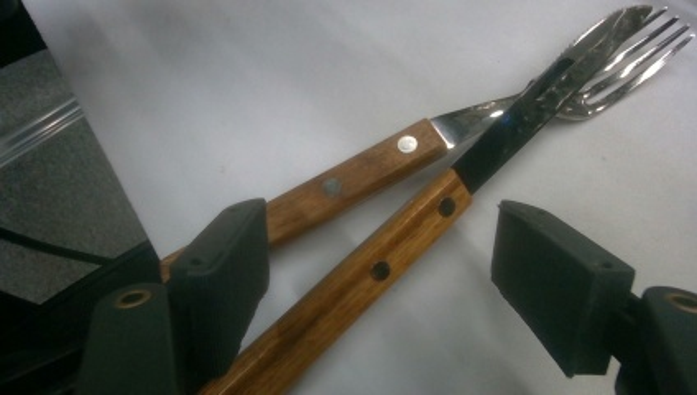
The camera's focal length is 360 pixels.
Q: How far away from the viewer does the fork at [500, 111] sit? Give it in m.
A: About 0.117 metres.
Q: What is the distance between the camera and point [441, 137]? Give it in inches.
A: I'd estimate 4.3 inches.
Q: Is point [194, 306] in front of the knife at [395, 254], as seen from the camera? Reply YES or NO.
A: YES
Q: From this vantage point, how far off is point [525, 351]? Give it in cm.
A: Looks like 10.2 centimetres.
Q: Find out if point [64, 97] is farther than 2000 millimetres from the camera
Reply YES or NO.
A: NO
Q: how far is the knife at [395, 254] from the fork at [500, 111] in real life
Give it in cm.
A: Roughly 6.0 centimetres.
